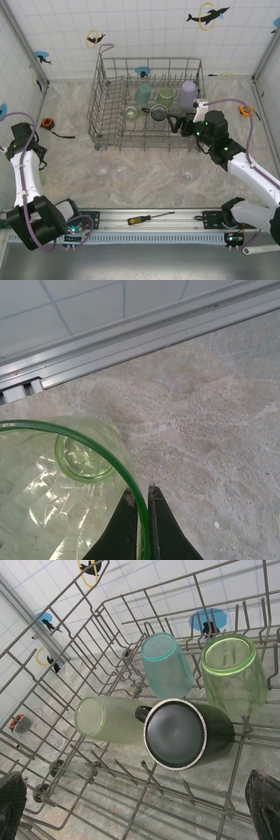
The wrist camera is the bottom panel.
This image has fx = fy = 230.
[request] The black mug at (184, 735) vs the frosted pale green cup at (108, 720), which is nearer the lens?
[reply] black mug
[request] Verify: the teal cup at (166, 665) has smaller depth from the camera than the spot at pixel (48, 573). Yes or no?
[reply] yes
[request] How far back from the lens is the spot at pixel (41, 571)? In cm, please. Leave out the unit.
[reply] 61
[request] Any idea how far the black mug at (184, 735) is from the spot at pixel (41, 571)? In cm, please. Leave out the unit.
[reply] 62
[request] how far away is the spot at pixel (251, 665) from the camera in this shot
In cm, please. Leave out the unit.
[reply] 27
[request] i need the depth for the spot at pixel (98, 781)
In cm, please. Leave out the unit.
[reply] 41
